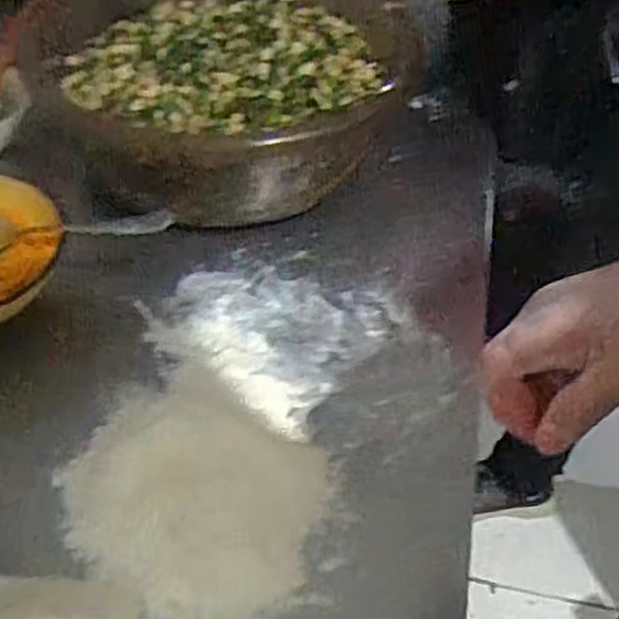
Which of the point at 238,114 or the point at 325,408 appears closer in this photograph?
the point at 325,408

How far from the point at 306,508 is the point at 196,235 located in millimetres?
280

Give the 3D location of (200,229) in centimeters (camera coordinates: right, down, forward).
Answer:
(-9.7, -7.2, 67.3)

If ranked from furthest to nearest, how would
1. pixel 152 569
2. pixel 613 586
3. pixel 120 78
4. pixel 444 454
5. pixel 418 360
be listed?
1. pixel 613 586
2. pixel 120 78
3. pixel 418 360
4. pixel 444 454
5. pixel 152 569

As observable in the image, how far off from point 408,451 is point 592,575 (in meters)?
0.863

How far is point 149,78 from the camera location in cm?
66.5

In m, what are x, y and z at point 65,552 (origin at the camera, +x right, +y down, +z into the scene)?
(-0.155, 0.154, 0.474)

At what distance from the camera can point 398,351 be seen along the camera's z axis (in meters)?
0.600

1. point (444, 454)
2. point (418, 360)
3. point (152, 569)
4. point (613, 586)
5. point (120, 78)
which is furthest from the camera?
point (613, 586)

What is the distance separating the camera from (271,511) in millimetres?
496

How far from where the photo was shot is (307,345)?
0.603m

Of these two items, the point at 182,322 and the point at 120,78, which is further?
the point at 120,78

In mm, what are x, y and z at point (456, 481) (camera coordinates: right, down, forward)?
(99, 117, 513)

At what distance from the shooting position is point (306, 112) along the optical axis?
0.660 m

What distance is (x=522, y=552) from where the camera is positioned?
1.241m

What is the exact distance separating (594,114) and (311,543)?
0.555 meters

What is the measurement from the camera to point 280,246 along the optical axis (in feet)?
2.221

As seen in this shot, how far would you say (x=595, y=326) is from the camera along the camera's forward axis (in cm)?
34.1

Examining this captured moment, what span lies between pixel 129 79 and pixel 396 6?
0.257 metres

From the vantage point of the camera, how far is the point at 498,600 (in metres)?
1.227

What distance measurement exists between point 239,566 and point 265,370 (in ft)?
0.517

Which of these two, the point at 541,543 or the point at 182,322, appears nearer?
the point at 182,322

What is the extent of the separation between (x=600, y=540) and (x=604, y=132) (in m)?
0.721
